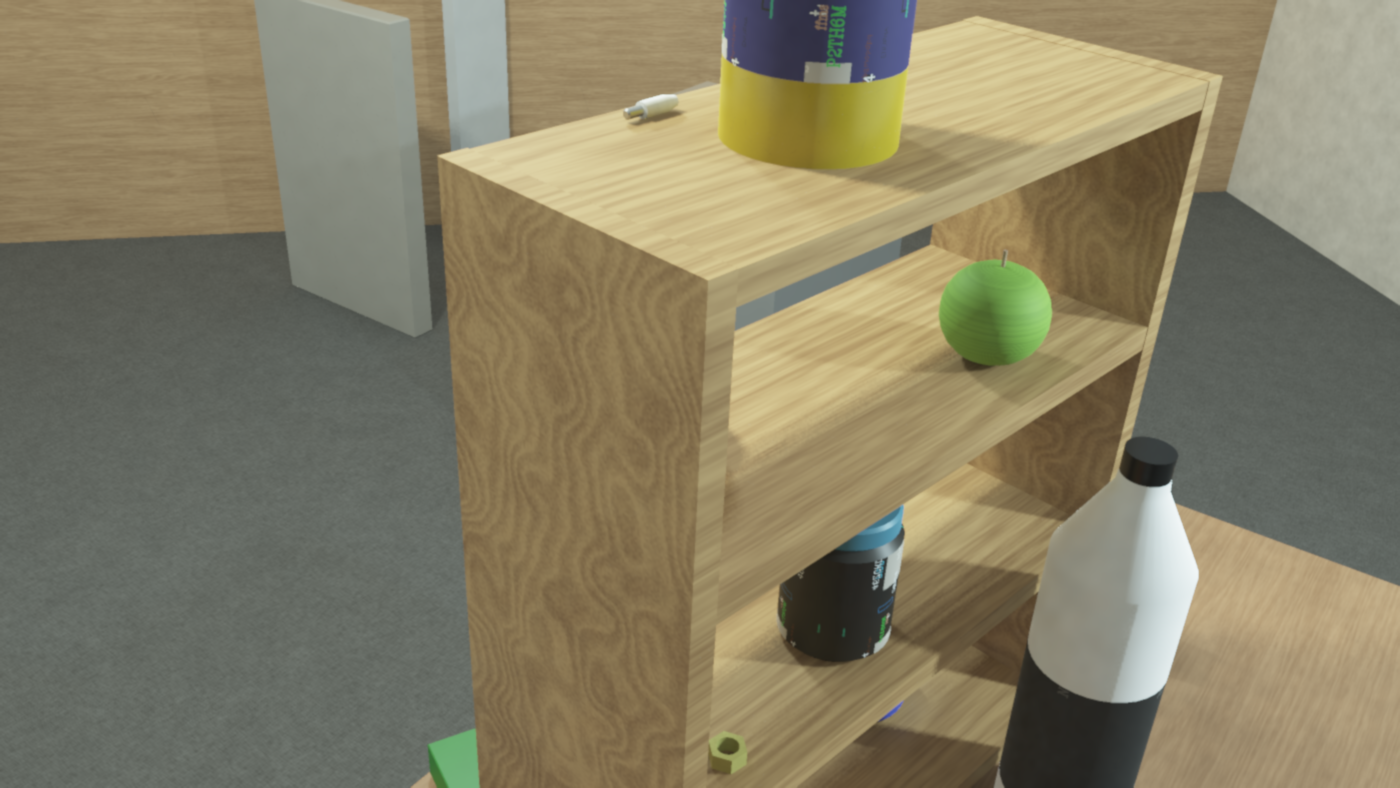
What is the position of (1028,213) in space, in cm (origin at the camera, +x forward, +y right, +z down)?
(84.6, 22.1, -12.1)

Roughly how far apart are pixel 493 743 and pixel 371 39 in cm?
239.1

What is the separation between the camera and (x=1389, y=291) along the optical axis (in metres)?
3.618

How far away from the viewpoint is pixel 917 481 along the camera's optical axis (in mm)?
660

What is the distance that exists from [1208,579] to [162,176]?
10.545 feet

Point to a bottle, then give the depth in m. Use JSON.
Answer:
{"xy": [1102, 632], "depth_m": 0.750}

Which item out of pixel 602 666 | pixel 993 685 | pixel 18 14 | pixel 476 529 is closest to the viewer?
pixel 602 666

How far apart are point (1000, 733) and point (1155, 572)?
0.837ft

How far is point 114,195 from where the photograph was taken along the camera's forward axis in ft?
11.648

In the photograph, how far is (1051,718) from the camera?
799 mm

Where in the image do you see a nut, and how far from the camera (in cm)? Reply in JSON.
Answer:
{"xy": [725, 760], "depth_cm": 67.8}

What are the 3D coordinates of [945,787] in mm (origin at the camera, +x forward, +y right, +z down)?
(890, 173, 278)

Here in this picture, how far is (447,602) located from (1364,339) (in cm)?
255.0

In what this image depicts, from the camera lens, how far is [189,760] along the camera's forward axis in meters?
1.955

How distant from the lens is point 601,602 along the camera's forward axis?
0.601 m

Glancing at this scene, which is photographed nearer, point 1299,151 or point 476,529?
point 476,529

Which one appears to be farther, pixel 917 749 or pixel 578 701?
pixel 917 749

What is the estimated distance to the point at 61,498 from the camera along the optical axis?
2526 mm

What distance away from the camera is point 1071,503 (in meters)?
0.902
